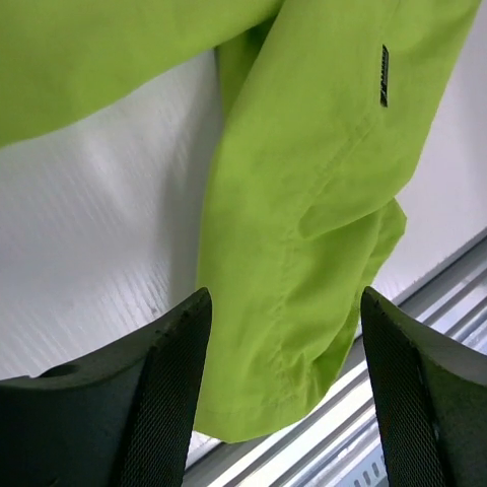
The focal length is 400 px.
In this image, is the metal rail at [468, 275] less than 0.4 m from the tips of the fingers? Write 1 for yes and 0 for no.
1
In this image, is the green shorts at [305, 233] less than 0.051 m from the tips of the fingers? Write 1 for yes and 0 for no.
0
